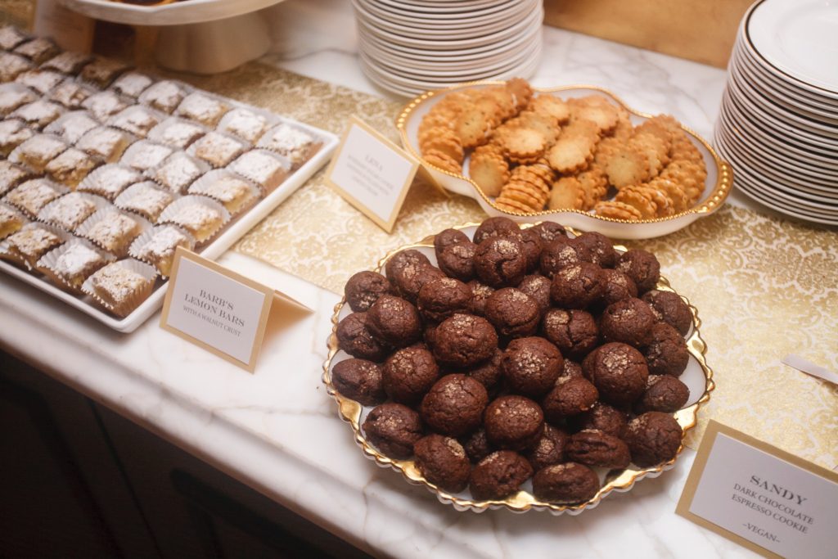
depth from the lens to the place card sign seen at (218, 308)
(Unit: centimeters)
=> 87.4
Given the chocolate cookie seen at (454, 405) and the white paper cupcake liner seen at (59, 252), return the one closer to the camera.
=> chocolate cookie
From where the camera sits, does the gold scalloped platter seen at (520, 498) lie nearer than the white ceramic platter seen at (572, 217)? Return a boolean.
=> true
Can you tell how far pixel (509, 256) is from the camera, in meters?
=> 0.802
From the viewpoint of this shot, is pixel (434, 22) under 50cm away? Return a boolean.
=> false
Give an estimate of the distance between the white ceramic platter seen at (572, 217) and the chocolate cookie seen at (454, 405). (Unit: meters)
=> 0.276
